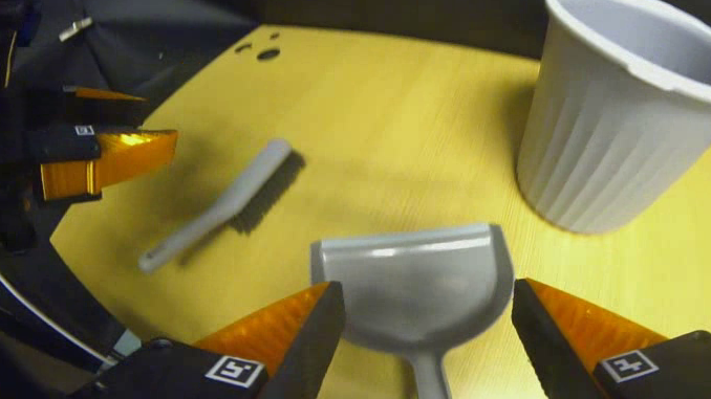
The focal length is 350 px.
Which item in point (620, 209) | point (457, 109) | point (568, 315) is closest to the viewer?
point (568, 315)

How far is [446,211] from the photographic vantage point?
35.8 centimetres

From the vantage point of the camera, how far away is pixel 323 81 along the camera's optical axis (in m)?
0.56

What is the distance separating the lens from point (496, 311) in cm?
27.6

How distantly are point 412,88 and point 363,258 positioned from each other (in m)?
0.33

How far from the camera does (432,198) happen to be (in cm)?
37.2

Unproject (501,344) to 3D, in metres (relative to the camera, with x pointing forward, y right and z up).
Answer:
(0.262, 0.124, -0.157)

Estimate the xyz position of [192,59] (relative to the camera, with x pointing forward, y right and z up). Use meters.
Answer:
(0.845, -0.515, 0.442)

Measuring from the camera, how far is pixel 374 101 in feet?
1.65

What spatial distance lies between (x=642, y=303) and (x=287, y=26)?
950mm

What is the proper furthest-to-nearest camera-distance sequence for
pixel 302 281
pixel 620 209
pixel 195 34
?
1. pixel 195 34
2. pixel 302 281
3. pixel 620 209

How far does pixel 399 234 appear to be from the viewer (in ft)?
1.10

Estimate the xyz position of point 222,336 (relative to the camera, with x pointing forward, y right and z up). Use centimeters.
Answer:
(10.5, -4.9, -5.7)

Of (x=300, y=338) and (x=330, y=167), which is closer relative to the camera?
(x=300, y=338)

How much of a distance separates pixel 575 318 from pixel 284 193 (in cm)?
36.3

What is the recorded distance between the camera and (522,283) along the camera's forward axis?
0.13 metres

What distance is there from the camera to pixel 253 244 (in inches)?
14.80

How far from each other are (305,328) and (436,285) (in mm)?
218

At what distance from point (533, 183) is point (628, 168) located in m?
0.12

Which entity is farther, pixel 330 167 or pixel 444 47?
pixel 444 47

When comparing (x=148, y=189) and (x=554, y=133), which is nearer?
(x=554, y=133)

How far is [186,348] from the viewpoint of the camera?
0.282 ft

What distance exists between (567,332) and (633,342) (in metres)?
0.02
